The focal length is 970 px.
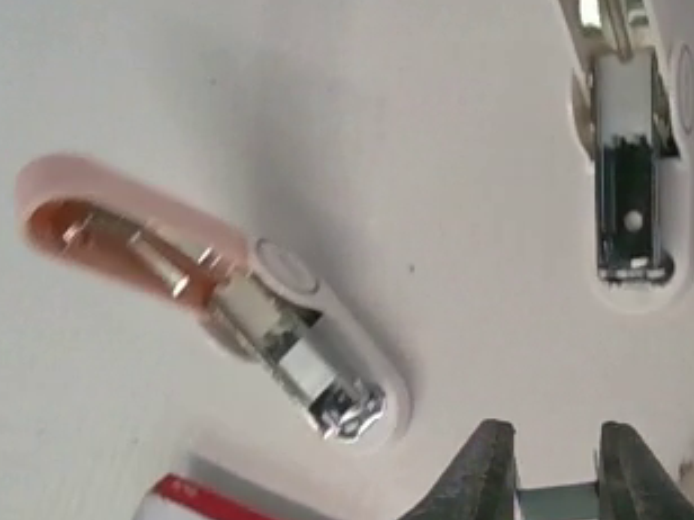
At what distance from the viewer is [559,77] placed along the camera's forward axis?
0.253 metres

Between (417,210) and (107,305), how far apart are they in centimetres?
10.9

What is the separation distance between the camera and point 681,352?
0.233m

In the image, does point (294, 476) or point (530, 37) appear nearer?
point (530, 37)

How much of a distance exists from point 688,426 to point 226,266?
0.415ft

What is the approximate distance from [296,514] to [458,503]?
0.190 metres

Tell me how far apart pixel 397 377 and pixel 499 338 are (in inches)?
1.27

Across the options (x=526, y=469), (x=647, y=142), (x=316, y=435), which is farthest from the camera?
(x=316, y=435)

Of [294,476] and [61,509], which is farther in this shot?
[61,509]

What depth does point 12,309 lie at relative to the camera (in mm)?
342

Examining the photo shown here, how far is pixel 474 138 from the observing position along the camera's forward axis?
26.4cm

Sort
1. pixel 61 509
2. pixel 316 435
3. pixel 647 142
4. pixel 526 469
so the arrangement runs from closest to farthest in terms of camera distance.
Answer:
pixel 647 142, pixel 526 469, pixel 316 435, pixel 61 509

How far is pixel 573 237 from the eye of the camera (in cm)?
24.9

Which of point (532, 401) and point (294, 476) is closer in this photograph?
point (532, 401)

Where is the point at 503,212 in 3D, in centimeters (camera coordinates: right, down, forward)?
(4.2, -1.3, 25.9)

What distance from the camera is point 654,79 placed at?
8.63 inches

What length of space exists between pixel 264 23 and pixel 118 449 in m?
0.138

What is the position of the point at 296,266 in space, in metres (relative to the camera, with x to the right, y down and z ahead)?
(-0.012, 0.002, 0.277)

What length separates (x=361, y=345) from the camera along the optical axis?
0.276 m

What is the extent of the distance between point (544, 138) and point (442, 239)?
3.9cm

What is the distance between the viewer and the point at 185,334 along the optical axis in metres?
0.308

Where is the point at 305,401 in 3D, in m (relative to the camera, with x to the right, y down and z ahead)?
(-0.010, 0.038, 0.268)

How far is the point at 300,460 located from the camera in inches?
11.30
